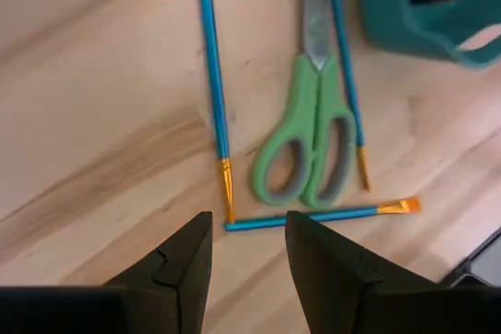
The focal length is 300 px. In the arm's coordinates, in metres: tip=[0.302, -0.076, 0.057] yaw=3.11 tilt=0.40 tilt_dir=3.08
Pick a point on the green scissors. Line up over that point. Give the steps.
Green scissors: at (316, 108)
Going straight down, the gripper lands at: (194, 164)
Error right in the image ≈ 0.077 m
Error up in the image ≈ 0.027 m
Image right, in the arm's axes = (cos(yaw), sin(yaw)) = (cos(3.11), sin(3.11)) = (-1.000, 0.032)
Image up, in the arm's axes = (-sin(yaw), cos(yaw)) = (-0.032, -1.000)
Move = error right · image right + error up · image up = 0.077 · (-1.000, 0.032) + 0.027 · (-0.032, -1.000) = (-0.078, -0.025) m
New position = tip + move = (0.302, -0.076) + (-0.078, -0.025) = (0.224, -0.101) m
Length of the move = √((-0.078)² + (-0.025)²) = 0.082 m
Lined up before the move (within 0.02 m)? 0.082 ≥ 0.02, so no
